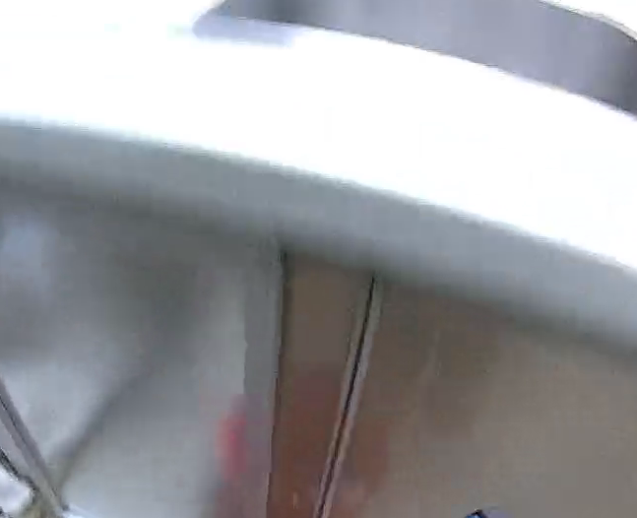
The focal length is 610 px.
The scene depth at the point at (224,293) is 32.5 centimeters.
Along the camera's viewing axis, the point at (489,382) is 30.6 centimeters out.
In camera coordinates, the point at (31,264) has a depth of 36.3 centimeters.
